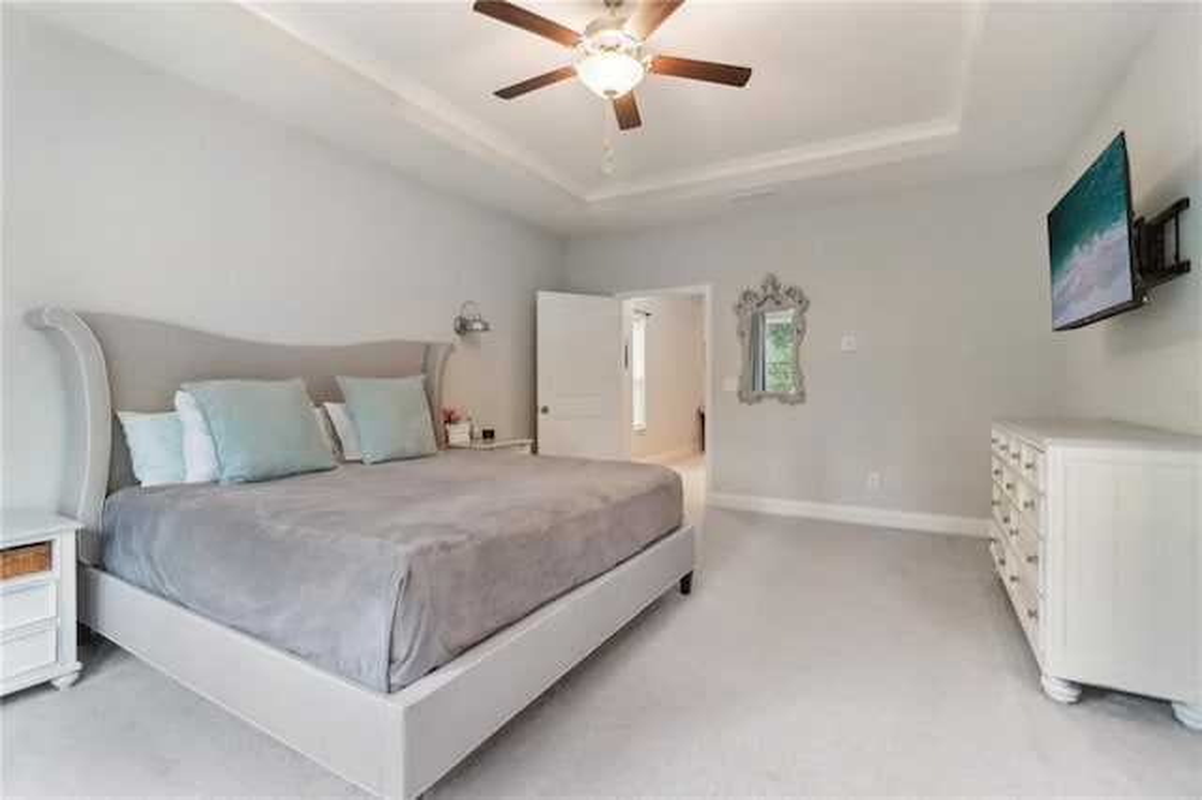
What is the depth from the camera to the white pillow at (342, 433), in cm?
329.5
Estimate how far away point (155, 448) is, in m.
2.514
